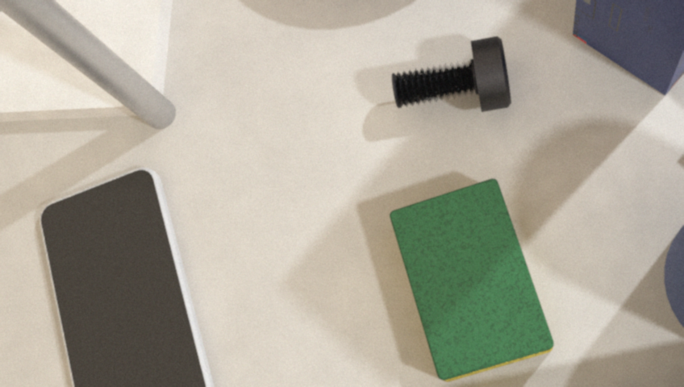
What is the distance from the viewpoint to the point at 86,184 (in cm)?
49.5

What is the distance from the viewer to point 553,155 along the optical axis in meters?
0.439

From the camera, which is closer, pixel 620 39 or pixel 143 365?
pixel 620 39

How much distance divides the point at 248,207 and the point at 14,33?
191 mm

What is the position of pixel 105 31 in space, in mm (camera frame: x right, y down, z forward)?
(-143, -98, 502)

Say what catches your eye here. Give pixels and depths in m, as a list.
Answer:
- sponge (470, 281): 0.406 m
- bolt (473, 76): 0.430 m

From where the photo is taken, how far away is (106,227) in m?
0.476

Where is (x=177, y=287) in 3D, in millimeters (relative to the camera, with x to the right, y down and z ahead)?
(-91, 52, 457)

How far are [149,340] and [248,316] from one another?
55mm

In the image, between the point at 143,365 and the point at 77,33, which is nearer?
the point at 77,33

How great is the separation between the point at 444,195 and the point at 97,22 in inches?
9.51

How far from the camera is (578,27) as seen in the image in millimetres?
439

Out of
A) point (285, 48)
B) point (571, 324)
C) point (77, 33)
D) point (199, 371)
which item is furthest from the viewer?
point (285, 48)

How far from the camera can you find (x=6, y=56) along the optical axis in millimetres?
513

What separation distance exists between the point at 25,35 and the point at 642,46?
1.183ft

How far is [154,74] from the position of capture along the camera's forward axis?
488 millimetres

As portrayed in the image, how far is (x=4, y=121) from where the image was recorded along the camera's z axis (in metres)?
0.519

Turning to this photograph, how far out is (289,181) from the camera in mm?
467
